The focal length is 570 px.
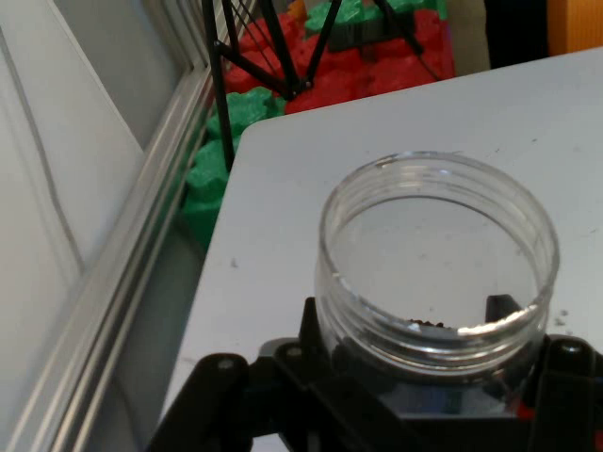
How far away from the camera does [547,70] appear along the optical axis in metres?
0.72

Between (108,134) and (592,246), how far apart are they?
65.8cm

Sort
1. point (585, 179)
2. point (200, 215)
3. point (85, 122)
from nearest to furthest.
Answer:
point (585, 179) < point (85, 122) < point (200, 215)

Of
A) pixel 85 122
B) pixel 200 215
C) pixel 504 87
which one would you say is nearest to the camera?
pixel 504 87

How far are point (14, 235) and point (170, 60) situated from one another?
0.53m

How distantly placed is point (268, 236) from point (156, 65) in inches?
20.50

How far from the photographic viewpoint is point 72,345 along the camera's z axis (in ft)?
2.10

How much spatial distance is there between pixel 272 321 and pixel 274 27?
1.708 feet

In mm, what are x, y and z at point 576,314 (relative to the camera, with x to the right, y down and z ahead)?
(224, 73, 470)

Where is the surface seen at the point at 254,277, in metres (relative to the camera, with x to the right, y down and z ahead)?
(-0.050, 0.055, 0.614)

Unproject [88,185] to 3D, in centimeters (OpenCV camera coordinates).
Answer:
(-29.1, -5.5, 78.2)

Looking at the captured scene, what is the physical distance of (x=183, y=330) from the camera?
36.54 inches

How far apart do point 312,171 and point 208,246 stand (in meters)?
0.29

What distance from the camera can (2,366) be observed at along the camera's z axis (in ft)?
1.98

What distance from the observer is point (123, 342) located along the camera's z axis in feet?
2.24

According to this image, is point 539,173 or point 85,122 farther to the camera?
point 85,122

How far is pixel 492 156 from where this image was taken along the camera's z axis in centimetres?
63.8

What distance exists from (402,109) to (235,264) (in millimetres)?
311

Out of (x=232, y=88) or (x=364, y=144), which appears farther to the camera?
(x=232, y=88)

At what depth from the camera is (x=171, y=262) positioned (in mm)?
896

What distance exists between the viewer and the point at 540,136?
63.9 cm

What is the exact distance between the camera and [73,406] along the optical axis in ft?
1.90
